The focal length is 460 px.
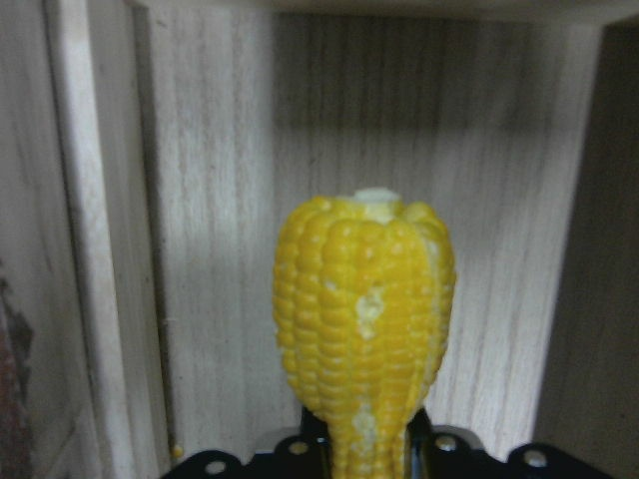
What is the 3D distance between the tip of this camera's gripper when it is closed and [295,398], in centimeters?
2.8

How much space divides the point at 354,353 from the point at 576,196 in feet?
0.365

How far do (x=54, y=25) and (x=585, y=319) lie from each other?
0.200 metres

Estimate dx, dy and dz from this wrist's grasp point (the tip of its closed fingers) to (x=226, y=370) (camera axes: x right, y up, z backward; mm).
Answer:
(-48, 10, -9)

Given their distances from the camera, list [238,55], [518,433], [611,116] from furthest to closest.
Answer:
[518,433] > [611,116] > [238,55]

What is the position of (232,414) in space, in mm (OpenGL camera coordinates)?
(-34, -65, -174)

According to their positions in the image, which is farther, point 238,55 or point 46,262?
point 238,55

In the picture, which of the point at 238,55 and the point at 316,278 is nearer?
the point at 316,278

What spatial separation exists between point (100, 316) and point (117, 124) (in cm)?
5.0

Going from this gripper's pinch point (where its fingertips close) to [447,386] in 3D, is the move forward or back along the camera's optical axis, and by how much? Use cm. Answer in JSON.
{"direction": "forward", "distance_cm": 2.5}

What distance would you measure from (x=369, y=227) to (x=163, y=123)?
0.076m

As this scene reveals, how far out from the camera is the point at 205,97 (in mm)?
144

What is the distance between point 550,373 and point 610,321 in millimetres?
32

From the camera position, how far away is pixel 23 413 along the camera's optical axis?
9.1 cm

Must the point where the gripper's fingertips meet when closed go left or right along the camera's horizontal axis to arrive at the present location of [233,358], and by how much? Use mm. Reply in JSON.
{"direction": "left", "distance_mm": 45}

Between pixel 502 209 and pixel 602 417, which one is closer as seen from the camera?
pixel 502 209

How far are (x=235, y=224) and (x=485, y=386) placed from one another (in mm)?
120

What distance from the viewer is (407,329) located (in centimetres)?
11.5

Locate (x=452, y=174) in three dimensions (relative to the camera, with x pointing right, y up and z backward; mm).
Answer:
(46, 23, -162)

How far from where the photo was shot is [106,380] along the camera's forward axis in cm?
12.2

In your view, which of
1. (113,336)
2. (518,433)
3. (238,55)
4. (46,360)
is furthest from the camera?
(518,433)

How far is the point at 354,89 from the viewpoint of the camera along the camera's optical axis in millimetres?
150

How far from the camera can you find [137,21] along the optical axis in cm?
13.5

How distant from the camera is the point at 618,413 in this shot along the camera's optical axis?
0.657 feet

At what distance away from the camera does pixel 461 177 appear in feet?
0.532

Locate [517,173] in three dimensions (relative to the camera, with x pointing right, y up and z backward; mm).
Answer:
(69, 24, -164)

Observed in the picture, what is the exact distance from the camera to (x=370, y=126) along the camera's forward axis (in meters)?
0.154
